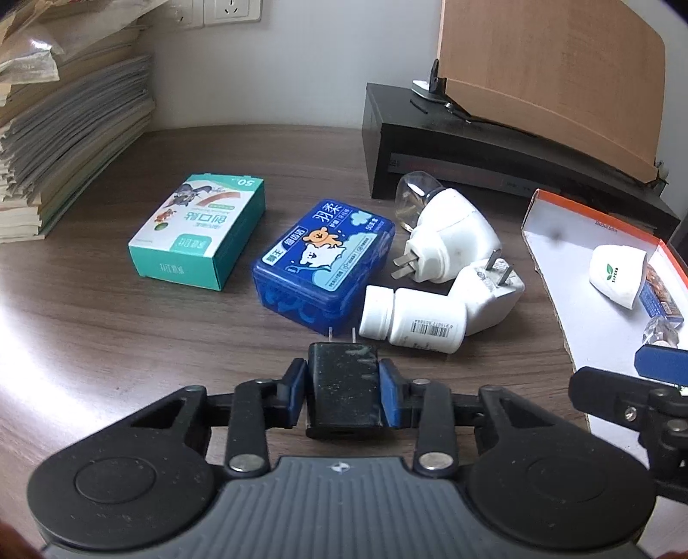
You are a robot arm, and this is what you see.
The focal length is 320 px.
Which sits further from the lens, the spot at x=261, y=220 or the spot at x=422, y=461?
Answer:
spot at x=261, y=220
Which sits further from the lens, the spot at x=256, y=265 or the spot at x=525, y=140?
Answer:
spot at x=525, y=140
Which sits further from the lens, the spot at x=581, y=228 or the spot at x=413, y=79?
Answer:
spot at x=413, y=79
